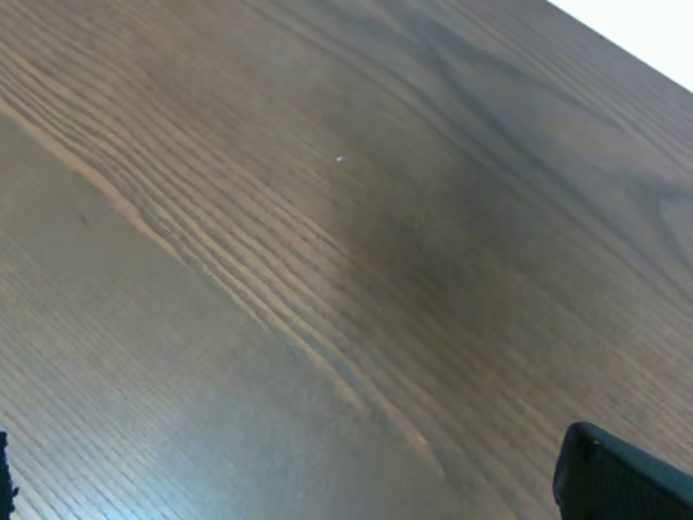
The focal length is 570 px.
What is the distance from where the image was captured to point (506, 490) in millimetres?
374

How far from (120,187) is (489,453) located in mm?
304

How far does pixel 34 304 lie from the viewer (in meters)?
0.356

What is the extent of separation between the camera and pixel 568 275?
42.4 cm

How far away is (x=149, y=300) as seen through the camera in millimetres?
369

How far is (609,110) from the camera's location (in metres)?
0.471

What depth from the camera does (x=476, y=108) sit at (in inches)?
17.86

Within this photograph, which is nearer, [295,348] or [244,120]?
[295,348]

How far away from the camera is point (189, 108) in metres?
0.415

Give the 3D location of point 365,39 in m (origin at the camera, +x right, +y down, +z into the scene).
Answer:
(0.014, -0.174, 0.457)

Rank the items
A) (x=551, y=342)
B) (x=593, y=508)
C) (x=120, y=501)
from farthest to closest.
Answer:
1. (x=551, y=342)
2. (x=120, y=501)
3. (x=593, y=508)

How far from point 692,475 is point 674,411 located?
40 millimetres

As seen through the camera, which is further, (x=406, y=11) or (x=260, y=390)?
(x=406, y=11)

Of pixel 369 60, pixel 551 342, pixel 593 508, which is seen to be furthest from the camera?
pixel 369 60

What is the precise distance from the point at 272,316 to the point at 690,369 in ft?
0.936

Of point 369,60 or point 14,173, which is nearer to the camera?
point 14,173

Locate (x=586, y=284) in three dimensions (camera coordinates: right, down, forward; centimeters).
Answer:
(16.5, 1.7, 42.5)

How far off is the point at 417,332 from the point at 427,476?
0.091 metres

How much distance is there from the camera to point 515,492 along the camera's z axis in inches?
14.74

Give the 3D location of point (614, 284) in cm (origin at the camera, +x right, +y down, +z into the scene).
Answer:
(18.6, 1.7, 42.8)

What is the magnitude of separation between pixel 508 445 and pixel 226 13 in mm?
377

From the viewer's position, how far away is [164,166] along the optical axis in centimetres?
39.9

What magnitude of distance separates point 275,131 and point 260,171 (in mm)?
35
